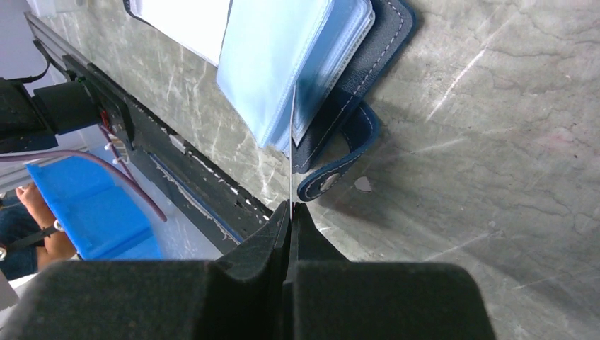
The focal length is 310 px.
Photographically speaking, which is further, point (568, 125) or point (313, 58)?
point (313, 58)

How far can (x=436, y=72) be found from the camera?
109mm

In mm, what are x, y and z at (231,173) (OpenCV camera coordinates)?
(-62, 4, 256)

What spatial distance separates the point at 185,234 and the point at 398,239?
351 millimetres

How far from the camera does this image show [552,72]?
8.7 centimetres

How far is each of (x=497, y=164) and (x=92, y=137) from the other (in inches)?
25.44

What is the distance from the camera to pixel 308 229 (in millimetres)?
103

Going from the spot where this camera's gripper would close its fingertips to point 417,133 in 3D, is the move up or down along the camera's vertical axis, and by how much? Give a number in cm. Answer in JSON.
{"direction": "up", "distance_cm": 3.3}

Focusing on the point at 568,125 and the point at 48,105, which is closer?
the point at 568,125

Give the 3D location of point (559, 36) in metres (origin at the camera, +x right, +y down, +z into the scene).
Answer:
(0.069, -0.036, 0.083)

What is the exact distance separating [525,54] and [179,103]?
0.252 m

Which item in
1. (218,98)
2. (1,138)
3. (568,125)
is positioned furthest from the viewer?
(1,138)

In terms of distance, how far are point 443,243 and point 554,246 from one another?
0.041 meters

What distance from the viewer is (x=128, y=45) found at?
29.3cm

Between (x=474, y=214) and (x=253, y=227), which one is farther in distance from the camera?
(x=253, y=227)

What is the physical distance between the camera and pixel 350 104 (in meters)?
0.134

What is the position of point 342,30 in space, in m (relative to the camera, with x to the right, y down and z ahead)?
(0.014, -0.052, 0.117)

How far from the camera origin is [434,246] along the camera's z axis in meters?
0.142

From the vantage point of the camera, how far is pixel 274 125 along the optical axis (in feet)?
0.520

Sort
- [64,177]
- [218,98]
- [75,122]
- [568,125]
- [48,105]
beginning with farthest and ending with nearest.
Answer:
[64,177]
[75,122]
[48,105]
[218,98]
[568,125]

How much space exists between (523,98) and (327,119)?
7.7 centimetres

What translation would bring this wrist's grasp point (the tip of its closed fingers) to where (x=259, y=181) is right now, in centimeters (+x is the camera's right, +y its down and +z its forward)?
(-2.9, -0.9, 7.9)

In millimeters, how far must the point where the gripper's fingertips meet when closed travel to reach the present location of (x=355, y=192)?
36

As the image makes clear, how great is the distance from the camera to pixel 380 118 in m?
0.133

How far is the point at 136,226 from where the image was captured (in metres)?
0.556

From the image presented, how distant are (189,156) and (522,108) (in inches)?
10.78

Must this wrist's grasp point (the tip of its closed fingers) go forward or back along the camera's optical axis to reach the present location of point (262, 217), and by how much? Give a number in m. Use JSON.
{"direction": "forward", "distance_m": 0.099}
